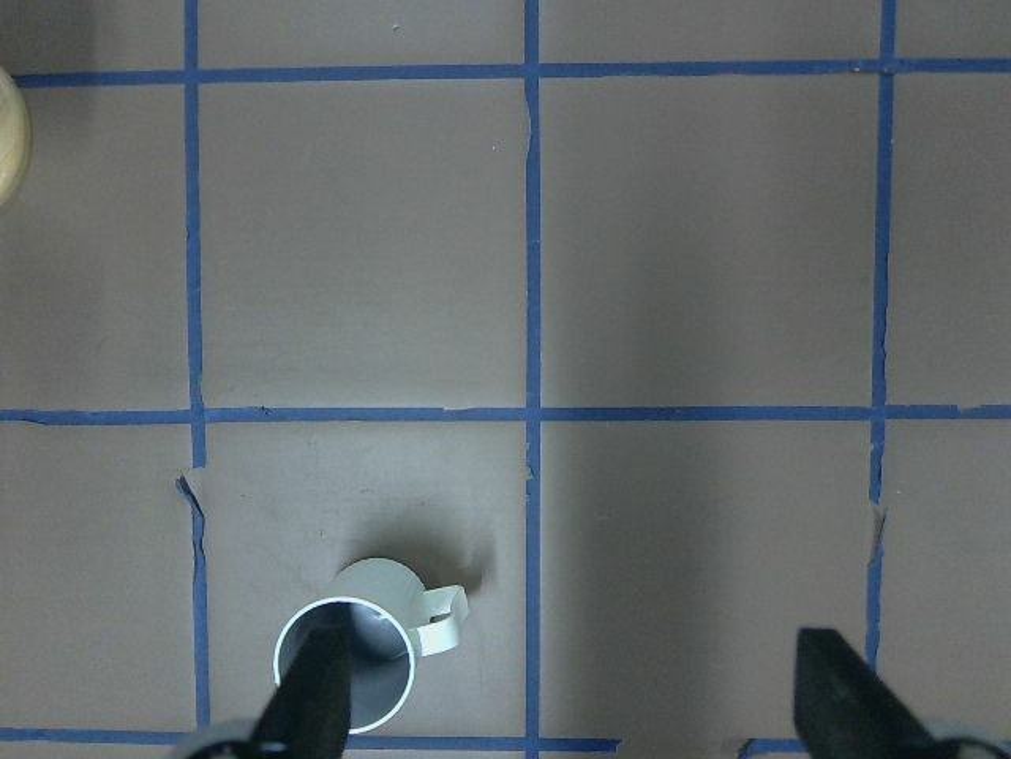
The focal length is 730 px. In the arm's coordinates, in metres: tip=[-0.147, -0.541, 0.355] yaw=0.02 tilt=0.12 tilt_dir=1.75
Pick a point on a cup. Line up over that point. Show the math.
Cup: at (398, 623)
Spot straight below the gripper: (542, 466)
Gap right in the picture ≈ -0.087 m
Gap up in the picture ≈ -0.081 m
Picture right, in the arm's axes = (cos(yaw), sin(yaw)) = (cos(0.02), sin(0.02)) = (1.000, 0.020)
Picture up, in the arm's axes = (-sin(yaw), cos(yaw)) = (-0.020, 1.000)
Move = gap right * picture right + gap up * picture up = -0.087 * (1.000, 0.020) + (-0.081) * (-0.020, 1.000) = (-0.085, -0.083) m
Goal = tip + move = (-0.147, -0.541) + (-0.085, -0.083) = (-0.232, -0.624) m
Length of the move = sqrt((-0.085)^2 + (-0.083)^2) = 0.119 m
Lined up before moving (within 0.02 m)? 0.119 >= 0.02, so no
